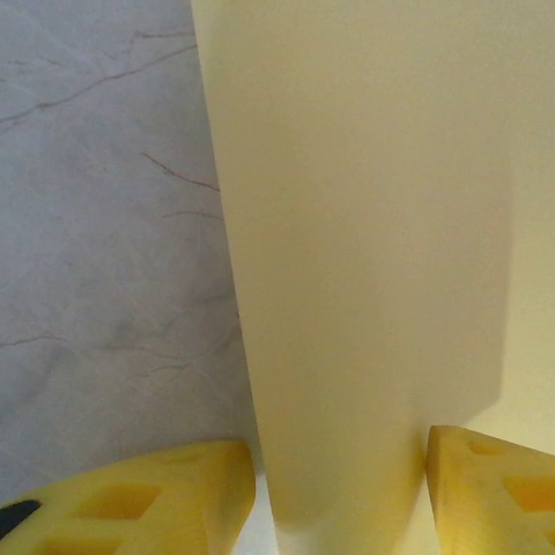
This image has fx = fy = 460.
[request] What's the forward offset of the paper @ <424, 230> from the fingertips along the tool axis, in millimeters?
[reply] 16mm
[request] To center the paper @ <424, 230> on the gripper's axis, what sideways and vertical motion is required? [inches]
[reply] 0.7in right, 1.6in up
